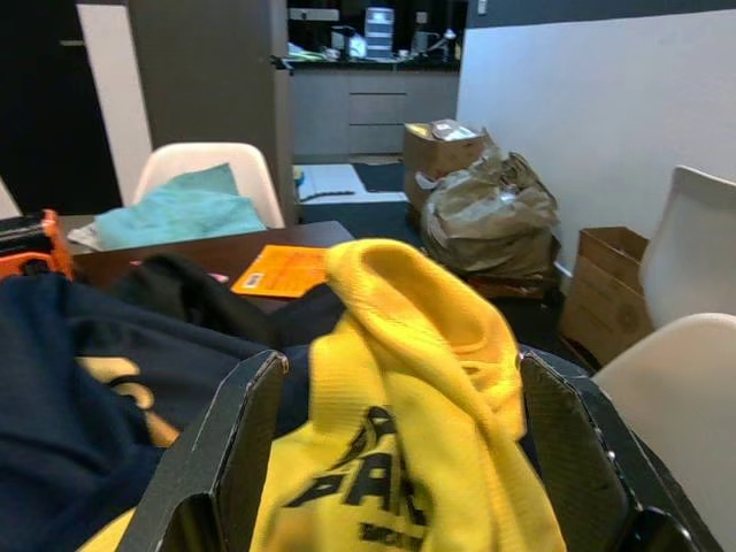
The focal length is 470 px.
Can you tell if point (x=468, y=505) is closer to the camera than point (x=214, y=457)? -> nope
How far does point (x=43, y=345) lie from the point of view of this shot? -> 18.1 cm
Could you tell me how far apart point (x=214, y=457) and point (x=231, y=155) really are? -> 99.9 cm
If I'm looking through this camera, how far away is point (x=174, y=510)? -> 6.6 cm
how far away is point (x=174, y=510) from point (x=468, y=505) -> 8.0 cm
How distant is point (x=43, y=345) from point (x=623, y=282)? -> 138.4 cm
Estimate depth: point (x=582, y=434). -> 8.3 cm
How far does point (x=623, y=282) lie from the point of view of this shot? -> 129.3 cm
